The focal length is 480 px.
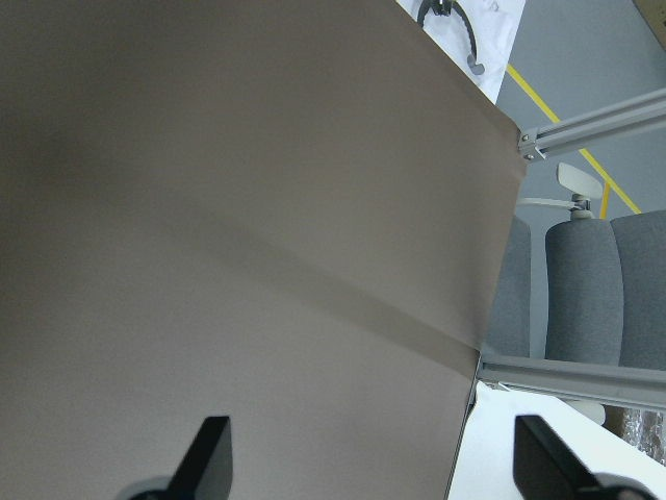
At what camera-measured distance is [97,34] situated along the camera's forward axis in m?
0.36

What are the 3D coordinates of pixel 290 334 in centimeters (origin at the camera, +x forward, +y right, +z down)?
(45.7, -4.1, 8.2)

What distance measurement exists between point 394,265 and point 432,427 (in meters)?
0.20

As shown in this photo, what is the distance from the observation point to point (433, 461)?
566mm

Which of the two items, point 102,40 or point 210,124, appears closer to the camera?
point 102,40

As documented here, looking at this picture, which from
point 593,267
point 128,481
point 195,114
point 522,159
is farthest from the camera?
point 593,267

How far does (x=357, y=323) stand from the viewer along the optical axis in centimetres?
50.8

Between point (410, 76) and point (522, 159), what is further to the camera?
point (522, 159)

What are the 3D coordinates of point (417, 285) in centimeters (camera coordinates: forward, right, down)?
(56.6, 9.8, 4.4)

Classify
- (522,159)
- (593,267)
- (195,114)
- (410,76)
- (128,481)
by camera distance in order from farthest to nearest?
(593,267) > (522,159) > (410,76) > (195,114) > (128,481)

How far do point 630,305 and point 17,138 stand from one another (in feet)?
4.45

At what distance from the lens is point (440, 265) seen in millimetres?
592

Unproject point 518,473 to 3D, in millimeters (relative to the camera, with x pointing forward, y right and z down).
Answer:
(139, 53, 65)

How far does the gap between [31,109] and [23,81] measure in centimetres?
2.0

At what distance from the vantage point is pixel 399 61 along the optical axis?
568 millimetres

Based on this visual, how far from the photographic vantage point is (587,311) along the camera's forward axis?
1247 millimetres

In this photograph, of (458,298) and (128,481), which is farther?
(458,298)

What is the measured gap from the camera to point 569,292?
1287 mm

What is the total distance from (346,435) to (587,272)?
1026 millimetres

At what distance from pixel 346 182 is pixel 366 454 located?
287 mm

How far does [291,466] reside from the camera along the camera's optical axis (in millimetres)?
453

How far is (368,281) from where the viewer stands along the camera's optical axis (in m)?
0.52

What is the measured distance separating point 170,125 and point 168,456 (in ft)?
0.88
